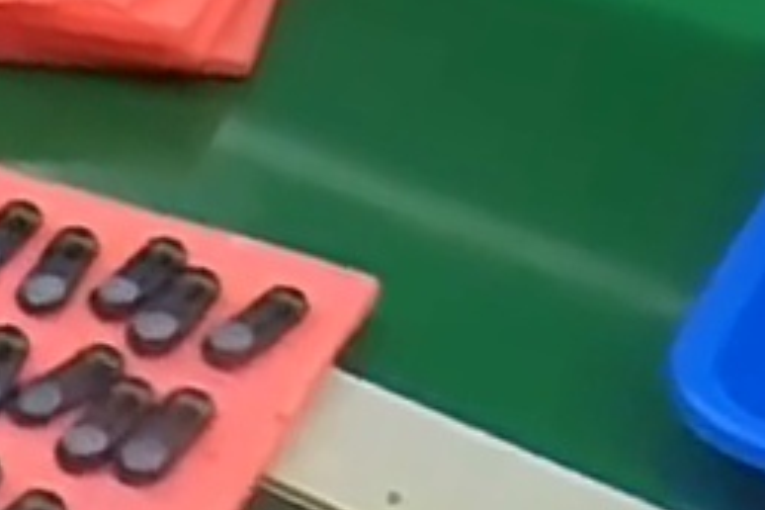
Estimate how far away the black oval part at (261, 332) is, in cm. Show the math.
Endpoints: (206, 361), (305, 294)
Physical span ~ 3.0 cm
Span in the image = sqrt((305 - 206)**2 + (361 - 294)**2) = 120 px
Focal length ~ 1950 px
Depth = focal length * physical span / span in the image = 1950 * 3.0 / 120 = 48.8 cm
